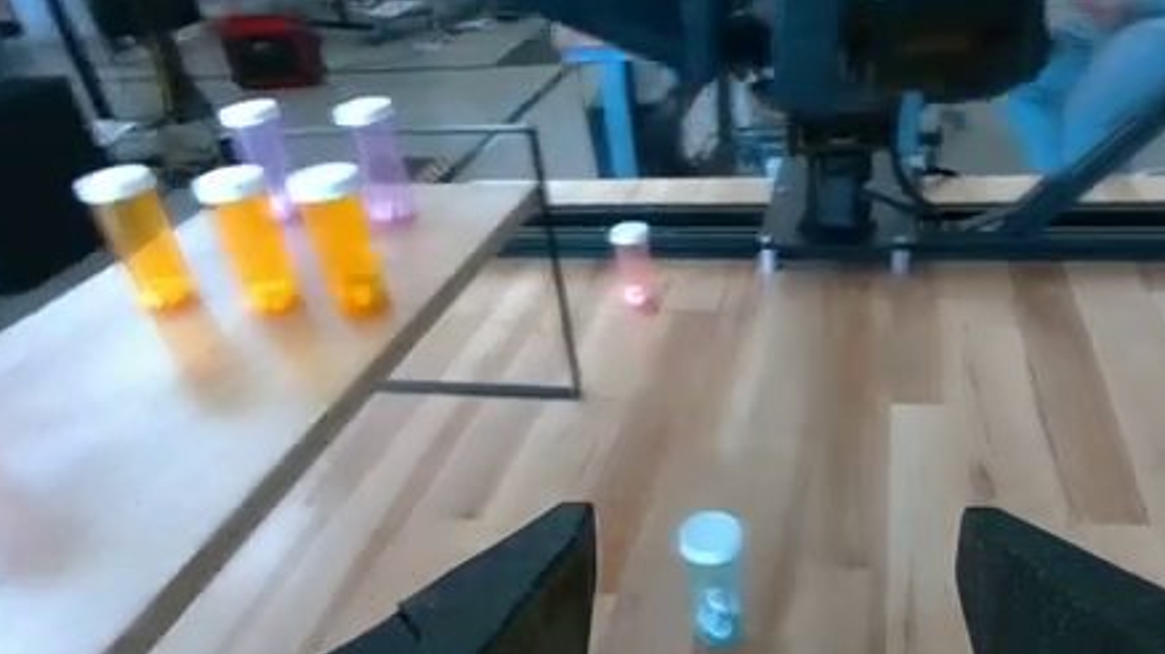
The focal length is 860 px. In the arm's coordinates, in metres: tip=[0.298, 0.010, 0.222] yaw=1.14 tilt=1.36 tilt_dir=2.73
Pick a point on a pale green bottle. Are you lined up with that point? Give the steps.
Pale green bottle: pixel (708, 572)
Spot straight below the gripper: below the picture
Error right in the picture ≈ -0.029 m
Error up in the picture ≈ 0.190 m
Picture right, in the arm's axes = (cos(yaw), sin(yaw)) = (cos(1.14), sin(1.14)) = (0.418, 0.909)
Picture up, in the arm's axes = (-sin(yaw), cos(yaw)) = (-0.909, 0.418)
Move = error right · picture right + error up · picture up = -0.029 · (0.418, 0.909) + 0.190 · (-0.909, 0.418) = (-0.185, 0.053) m
Goal = tip + move = (0.298, 0.010) + (-0.185, 0.053) = (0.113, 0.063) m
Length of the move = √((-0.185)² + 0.053²) = 0.192 m
Lined up (within 0.02 m)? 0.192 ≥ 0.02, so no
